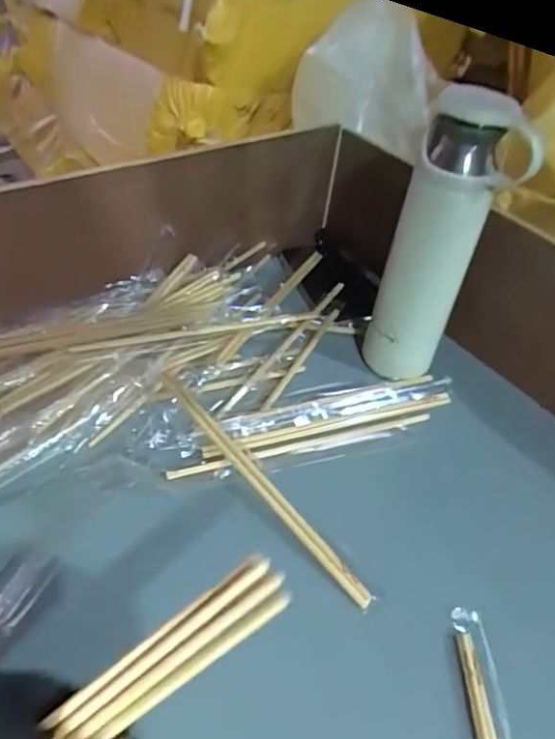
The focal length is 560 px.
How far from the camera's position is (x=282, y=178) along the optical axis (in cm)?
60.2

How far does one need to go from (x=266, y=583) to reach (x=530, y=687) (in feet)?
0.699

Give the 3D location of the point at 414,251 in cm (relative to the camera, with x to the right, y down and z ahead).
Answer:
(11.1, -9.5, 45.4)

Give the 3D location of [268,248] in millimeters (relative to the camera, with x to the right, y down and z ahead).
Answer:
(-11, -140, 647)

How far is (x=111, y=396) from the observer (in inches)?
18.23

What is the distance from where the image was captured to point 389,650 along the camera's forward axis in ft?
1.196

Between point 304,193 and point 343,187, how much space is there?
61mm

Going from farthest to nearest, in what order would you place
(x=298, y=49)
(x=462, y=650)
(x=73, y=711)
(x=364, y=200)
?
(x=298, y=49)
(x=364, y=200)
(x=462, y=650)
(x=73, y=711)

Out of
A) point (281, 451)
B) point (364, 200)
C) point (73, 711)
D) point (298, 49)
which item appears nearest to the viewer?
point (73, 711)

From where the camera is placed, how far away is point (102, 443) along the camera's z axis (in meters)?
0.447

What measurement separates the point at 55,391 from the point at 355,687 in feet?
1.025

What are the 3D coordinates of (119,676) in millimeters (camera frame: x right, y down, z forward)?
(-68, 132, 234)

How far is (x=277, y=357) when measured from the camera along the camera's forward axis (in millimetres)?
526

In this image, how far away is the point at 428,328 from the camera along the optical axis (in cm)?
50.7

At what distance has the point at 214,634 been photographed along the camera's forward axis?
9.55 inches

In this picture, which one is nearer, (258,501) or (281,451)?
(258,501)

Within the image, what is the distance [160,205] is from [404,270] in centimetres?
24.3

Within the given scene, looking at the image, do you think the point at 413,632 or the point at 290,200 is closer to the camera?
the point at 413,632

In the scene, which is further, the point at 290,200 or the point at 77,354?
the point at 290,200

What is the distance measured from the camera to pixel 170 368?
49.3 centimetres

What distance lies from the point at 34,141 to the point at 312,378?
142.0cm

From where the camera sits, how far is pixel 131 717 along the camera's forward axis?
231mm

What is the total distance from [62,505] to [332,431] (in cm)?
22.4
